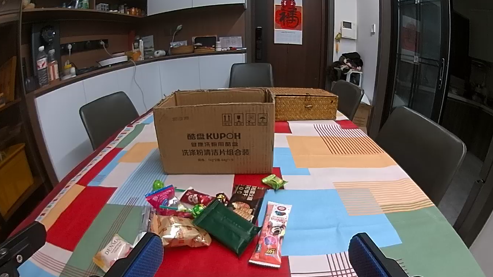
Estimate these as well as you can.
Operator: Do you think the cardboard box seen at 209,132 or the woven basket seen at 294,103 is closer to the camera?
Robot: the cardboard box
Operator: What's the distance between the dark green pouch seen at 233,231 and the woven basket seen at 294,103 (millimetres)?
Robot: 557 millimetres
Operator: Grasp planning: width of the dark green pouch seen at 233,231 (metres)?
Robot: 0.045 metres
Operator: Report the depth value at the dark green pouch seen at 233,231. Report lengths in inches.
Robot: 11.5 inches
